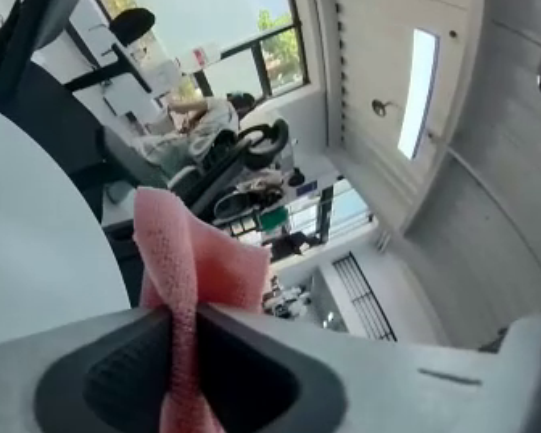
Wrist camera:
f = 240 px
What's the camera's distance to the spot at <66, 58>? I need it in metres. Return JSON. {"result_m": 1.382}
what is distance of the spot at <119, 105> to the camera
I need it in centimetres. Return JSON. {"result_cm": 209.8}
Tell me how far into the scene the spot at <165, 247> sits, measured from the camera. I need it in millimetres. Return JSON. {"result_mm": 101}
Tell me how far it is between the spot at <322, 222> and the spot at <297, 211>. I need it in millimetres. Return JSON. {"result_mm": 860}
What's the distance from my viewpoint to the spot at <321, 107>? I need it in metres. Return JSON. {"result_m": 3.712}
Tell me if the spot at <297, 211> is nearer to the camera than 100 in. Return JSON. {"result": false}
